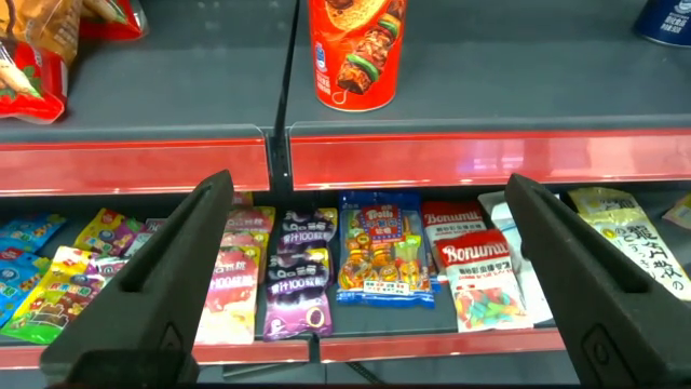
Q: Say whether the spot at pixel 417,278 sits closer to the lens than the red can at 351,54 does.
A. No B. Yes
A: A
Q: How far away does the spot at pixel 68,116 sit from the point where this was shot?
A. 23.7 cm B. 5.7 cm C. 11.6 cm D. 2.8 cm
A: A
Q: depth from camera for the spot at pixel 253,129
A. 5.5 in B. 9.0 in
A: B
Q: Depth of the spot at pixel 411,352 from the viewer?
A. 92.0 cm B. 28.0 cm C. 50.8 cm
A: C
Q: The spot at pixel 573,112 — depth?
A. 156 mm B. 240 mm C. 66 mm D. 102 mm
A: B
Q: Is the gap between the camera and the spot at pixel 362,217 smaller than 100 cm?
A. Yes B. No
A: A
